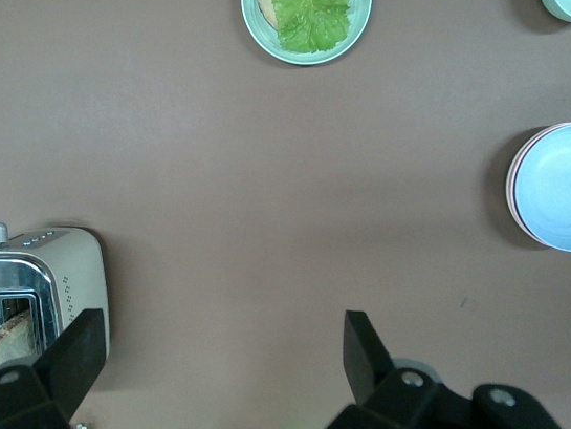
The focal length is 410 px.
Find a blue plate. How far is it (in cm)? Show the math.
Location: (555, 189)
Edges: (547, 133), (547, 244)
Apparent span = 244 - 133 = 111 px
True span ≈ 17.5 cm
Depth = focal length · true span / apparent span = 410 · 17.5 / 111 = 64.6 cm
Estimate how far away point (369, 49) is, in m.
0.64
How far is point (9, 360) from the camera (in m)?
0.50
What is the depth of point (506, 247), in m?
0.67
